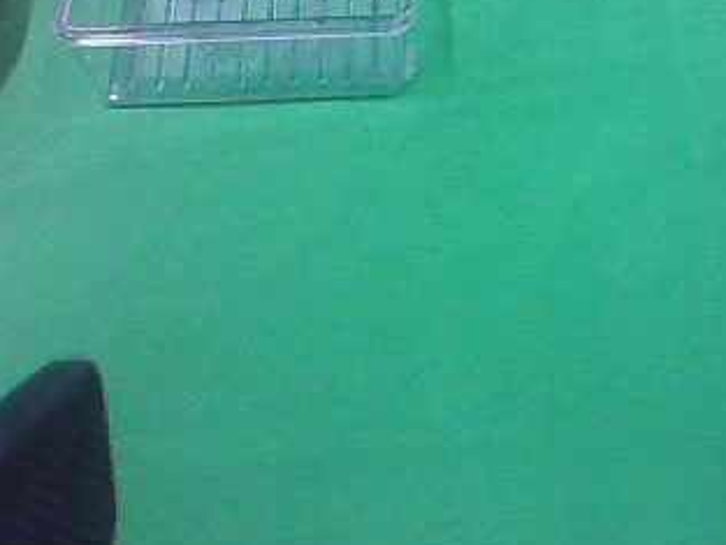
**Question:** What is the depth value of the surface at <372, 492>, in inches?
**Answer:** Around 14.6 in.

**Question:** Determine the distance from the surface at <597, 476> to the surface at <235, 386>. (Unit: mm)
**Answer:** Around 121 mm, point to point.

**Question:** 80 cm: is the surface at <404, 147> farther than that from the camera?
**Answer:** nope

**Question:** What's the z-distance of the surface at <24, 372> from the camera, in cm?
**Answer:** That's 40.3 cm.

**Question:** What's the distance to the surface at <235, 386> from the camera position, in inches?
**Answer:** About 15.5 in.

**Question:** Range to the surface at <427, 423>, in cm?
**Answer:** Roughly 38.2 cm from the viewpoint.

